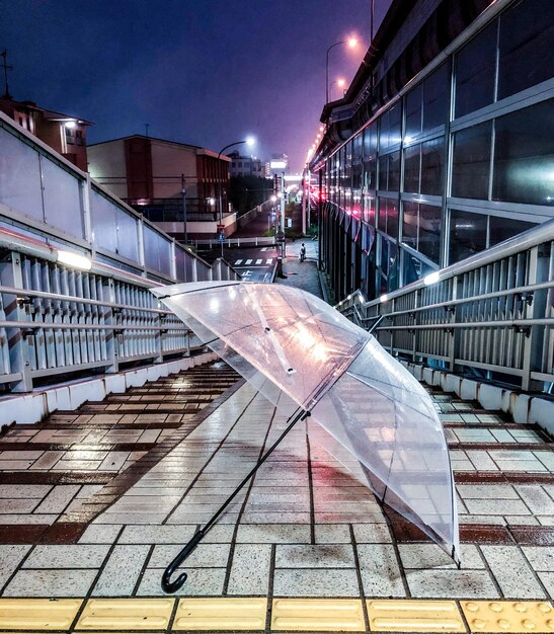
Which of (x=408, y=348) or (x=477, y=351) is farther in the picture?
(x=408, y=348)

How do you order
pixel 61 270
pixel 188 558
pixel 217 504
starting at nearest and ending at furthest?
pixel 188 558, pixel 217 504, pixel 61 270

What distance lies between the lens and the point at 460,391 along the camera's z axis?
586cm

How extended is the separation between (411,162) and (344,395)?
9720 millimetres

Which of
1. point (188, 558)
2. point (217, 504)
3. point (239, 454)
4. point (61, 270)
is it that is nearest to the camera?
point (188, 558)

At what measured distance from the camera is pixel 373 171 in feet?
53.6

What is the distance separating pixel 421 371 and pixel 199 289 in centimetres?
485

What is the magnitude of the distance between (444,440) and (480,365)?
134 inches

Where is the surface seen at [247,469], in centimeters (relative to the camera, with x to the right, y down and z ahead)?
(-20, 105, 362)

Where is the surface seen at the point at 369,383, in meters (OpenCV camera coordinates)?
(0.45, 0.32, 2.56)

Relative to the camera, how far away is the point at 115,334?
6.76m

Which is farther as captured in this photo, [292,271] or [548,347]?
[292,271]

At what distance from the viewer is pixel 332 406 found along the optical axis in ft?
7.66

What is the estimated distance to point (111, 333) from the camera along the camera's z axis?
6578 millimetres

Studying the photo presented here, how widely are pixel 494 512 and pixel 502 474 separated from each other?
51 cm

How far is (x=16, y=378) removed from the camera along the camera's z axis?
4688 millimetres

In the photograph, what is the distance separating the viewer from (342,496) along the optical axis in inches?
125

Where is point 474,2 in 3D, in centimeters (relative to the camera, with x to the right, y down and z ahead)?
(261, -416, 696)

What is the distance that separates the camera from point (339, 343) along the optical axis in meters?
2.78

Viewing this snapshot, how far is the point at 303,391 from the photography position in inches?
90.7

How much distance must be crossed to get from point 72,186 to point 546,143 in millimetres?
5975

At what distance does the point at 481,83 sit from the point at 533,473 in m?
5.54

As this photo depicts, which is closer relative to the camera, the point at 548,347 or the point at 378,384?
the point at 378,384
